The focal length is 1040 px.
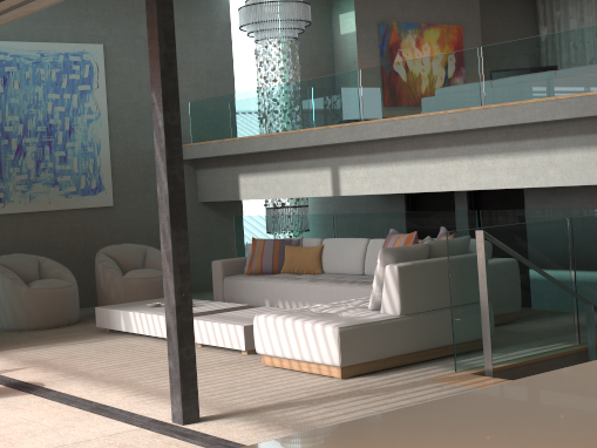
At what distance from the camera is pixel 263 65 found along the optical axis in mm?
14214

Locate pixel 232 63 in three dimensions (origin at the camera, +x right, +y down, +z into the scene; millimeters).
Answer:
(-907, -2210, 14183)

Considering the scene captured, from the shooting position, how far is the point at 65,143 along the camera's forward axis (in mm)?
12577

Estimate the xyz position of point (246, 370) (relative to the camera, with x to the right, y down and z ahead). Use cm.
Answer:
(-39, 110, 786)

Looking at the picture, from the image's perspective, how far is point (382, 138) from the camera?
35.2 feet

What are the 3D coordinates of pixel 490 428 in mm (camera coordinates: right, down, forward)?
(365, 389, 2021)

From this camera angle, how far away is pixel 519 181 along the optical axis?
9.60 m

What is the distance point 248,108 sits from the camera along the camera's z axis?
12.6m

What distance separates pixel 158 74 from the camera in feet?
19.9

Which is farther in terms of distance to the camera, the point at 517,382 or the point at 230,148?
the point at 230,148

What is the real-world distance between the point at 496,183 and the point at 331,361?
3312 millimetres

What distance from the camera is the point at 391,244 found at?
987 cm

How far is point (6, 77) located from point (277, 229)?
3876 millimetres

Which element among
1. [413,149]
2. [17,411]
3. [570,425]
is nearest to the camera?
[570,425]

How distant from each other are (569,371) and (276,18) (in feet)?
38.1

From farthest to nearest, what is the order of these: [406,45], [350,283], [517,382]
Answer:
[406,45] → [350,283] → [517,382]

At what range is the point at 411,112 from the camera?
10487 millimetres

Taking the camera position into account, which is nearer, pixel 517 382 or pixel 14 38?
pixel 517 382

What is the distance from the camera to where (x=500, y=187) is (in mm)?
9784

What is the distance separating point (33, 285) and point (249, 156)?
129 inches

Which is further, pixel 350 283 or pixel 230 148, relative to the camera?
pixel 230 148

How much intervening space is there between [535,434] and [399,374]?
5.43 m

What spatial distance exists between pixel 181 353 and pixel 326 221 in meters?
6.57
